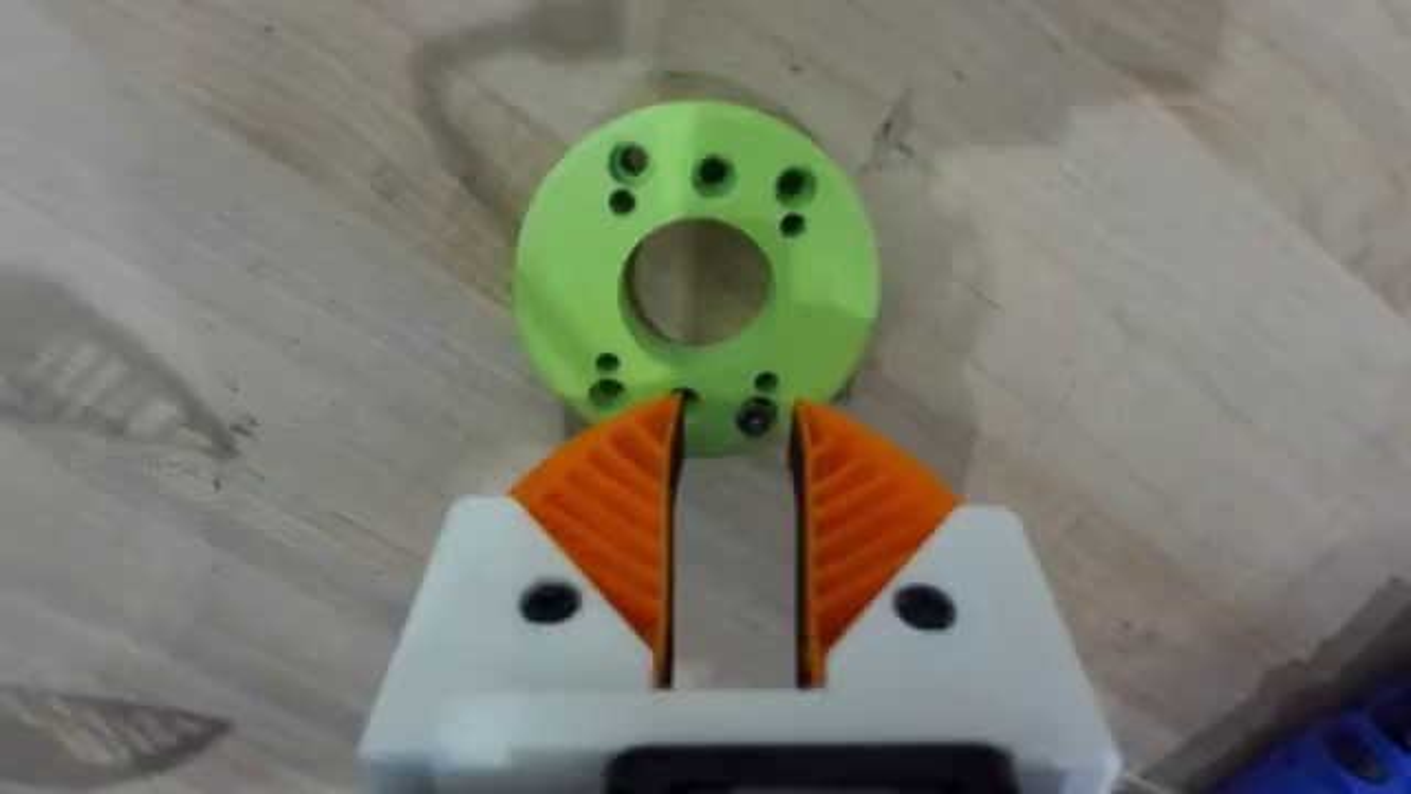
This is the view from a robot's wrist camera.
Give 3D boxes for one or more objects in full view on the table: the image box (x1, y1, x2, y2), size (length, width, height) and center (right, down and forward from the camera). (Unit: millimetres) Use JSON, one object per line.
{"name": "green ring", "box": [514, 101, 880, 454], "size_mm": [85, 80, 21], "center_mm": [-1, -31, 200]}

